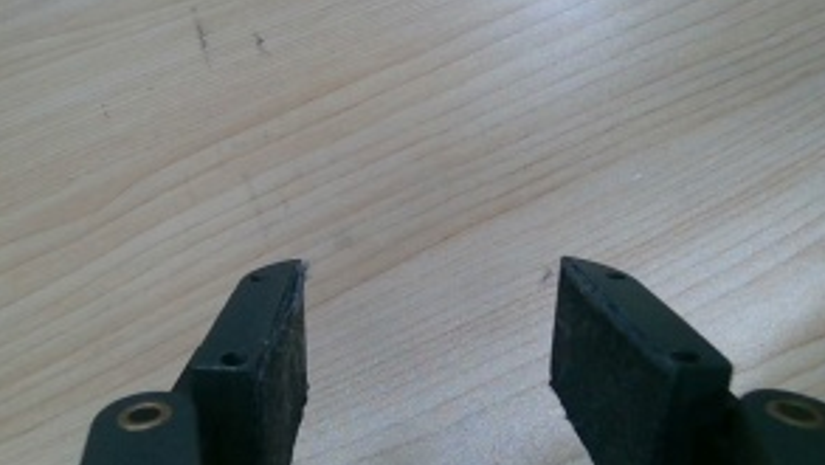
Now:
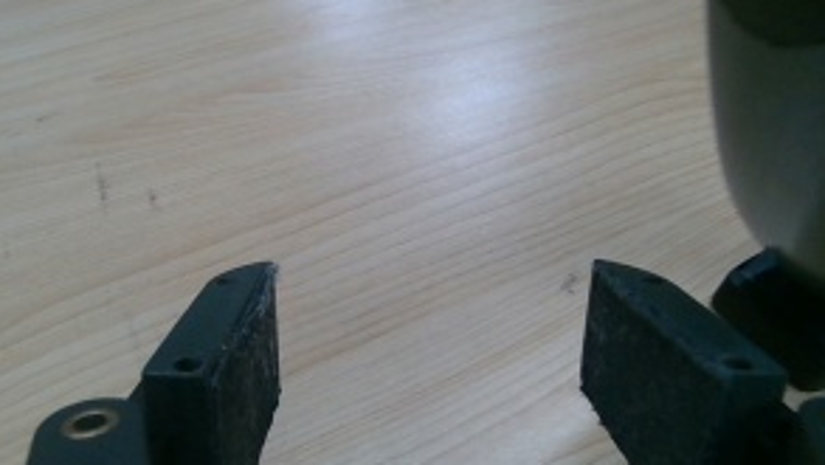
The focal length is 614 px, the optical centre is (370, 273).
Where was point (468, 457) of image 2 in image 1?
hidden
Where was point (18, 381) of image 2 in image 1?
[134, 255]
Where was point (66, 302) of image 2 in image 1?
[175, 166]
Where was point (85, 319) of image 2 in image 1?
[199, 184]
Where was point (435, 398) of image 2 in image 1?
[631, 266]
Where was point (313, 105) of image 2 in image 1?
out of view
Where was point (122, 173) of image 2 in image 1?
[222, 16]
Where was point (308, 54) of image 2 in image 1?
out of view
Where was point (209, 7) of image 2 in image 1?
out of view
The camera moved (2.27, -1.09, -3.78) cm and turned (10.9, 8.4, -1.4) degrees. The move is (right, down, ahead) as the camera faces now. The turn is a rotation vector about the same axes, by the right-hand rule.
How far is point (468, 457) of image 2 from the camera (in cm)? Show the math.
Match in image 1: hidden, so can't triangulate
Depth by eye ≈ 18.9 cm
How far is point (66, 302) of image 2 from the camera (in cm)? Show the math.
Match in image 1: (175, 166)
Lens distortion: small
Corrected for the turn = (175, 166) rotated by (-10.9, -8.4, 1.4) degrees = (76, 275)
Disparity in y = 275 - 302 = -27 px
Pixels from centre = 275 - 273 = 2 px
Depth = (focal length × move down - pixels from centre × move ahead) / disparity = (614 × (-1.09) - 2 × (-3.78)) / (-27) = (-669.26 - (-7.56)) / (-27) = -661.7 / (-27) = 24.5 cm
